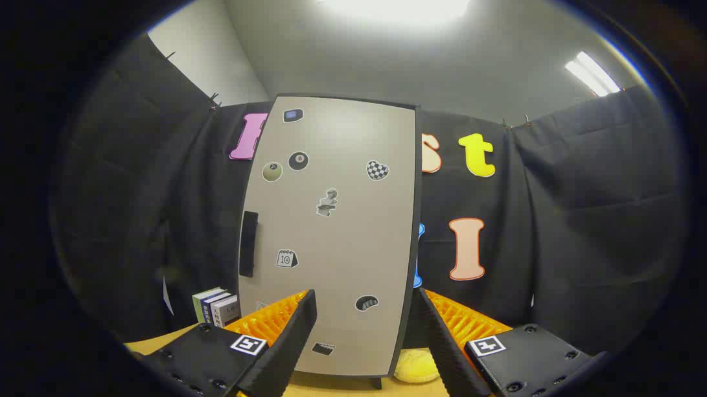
**Question:** Looking at this photo, what's the depth of the spot at (x=516, y=300) (cm)? Tell me briefly.
**Answer:** Roughly 57.5cm.

**Question:** Estimate the real-world distance between the spot at (x=516, y=300) and the spot at (x=510, y=172). Report lengths in cm. Tell me briefly.
**Answer:** They're about 62.2cm apart.

**Question:** Find the depth of the spot at (x=452, y=131). Report lengths in cm. Tell me briefly.
**Answer:** It's about 83.6cm away.

